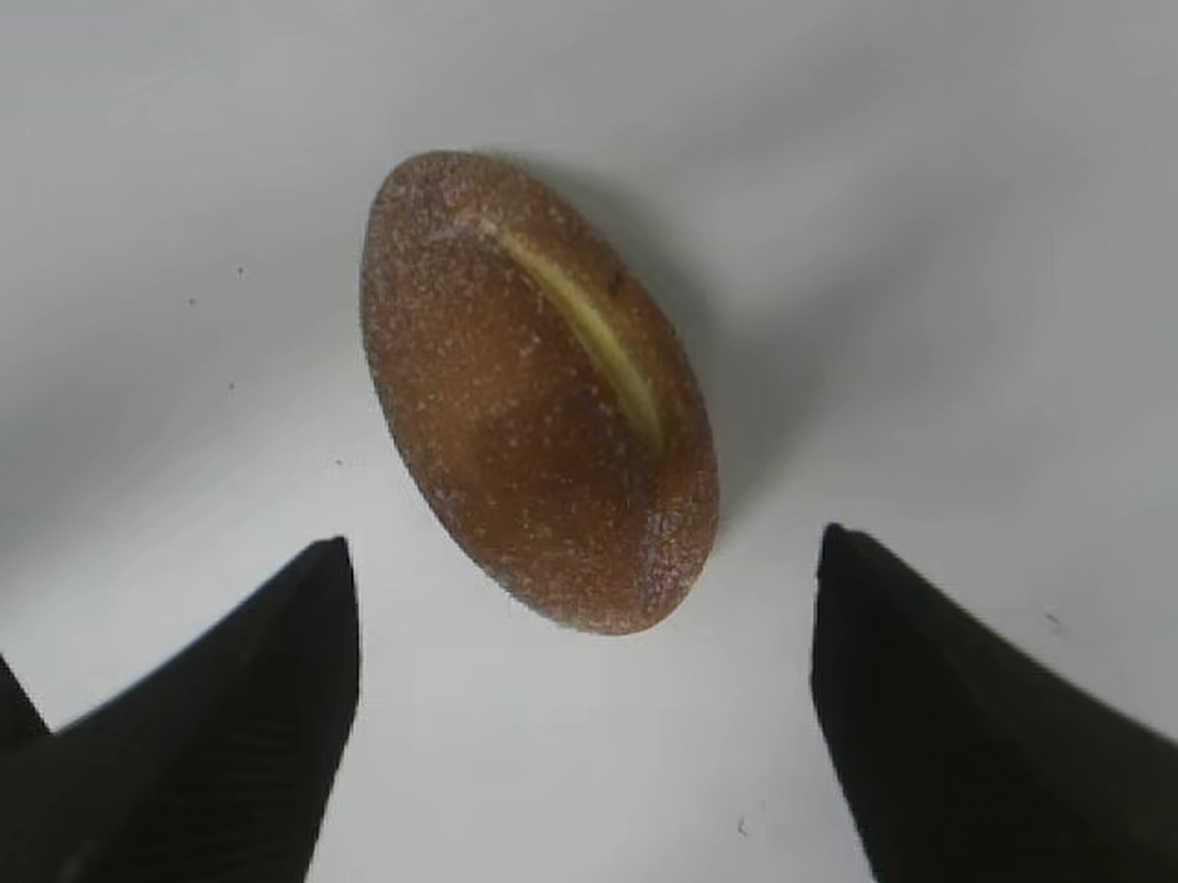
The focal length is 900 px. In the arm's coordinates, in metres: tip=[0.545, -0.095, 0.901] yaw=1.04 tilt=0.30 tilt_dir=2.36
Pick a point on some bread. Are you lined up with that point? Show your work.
Bread: at (523, 403)
Where the gripper would land: (558, 503)
Gap right in the image: about -0.007 m
Gap up in the image: about 0.019 m
Image right, in the arm's axes = (cos(yaw), sin(yaw)) = (cos(1.04), sin(1.04)) = (0.506, 0.862)
Image up, in the arm's axes = (-sin(yaw), cos(yaw)) = (-0.862, 0.506)
Move = gap right * image right + gap up * image up = -0.007 * (0.506, 0.862) + 0.019 * (-0.862, 0.506) = (-0.020, 0.004) m
New position = tip + move = (0.545, -0.095) + (-0.020, 0.004) = (0.525, -0.091) m
Distance to move = sqrt((-0.020)^2 + 0.004^2) = 0.02040 m
Lined up (within 0.02 m)? 0.02040 >= 0.02, so no
